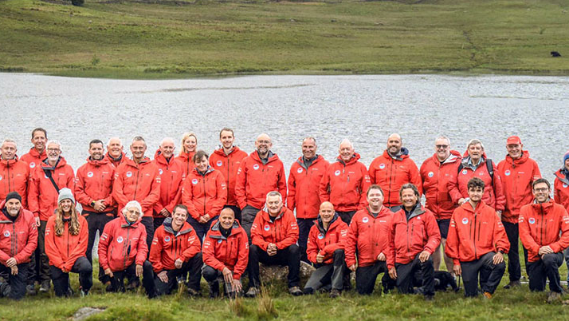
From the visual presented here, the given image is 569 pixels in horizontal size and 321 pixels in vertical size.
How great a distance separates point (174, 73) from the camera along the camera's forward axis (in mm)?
77320

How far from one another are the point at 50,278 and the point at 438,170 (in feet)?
26.0

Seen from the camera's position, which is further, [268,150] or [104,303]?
[268,150]

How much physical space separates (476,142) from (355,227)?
3238 millimetres

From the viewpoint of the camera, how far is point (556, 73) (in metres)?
80.6

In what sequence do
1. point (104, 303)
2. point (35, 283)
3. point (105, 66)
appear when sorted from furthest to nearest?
point (105, 66) > point (35, 283) > point (104, 303)

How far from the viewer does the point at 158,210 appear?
1546cm

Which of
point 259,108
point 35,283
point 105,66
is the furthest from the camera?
point 105,66

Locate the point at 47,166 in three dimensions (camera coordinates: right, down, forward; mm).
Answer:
(-4722, 120, 14519)

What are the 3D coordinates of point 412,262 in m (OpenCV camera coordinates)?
(2.28, 1.81, 13.29)

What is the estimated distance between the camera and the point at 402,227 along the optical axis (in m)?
13.3

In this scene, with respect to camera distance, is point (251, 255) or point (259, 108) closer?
point (251, 255)

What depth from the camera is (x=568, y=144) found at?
39132 mm

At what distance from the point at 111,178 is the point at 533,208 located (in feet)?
27.1

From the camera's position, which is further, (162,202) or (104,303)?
(162,202)

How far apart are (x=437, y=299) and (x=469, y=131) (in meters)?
32.7

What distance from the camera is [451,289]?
45.8 ft

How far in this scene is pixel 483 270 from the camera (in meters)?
13.2

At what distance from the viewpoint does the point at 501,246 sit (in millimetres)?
13103

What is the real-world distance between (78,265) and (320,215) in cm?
450

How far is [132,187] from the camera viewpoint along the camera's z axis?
49.2ft

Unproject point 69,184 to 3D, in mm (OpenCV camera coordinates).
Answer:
(-4347, 493, 14775)

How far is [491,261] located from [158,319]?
5835 mm
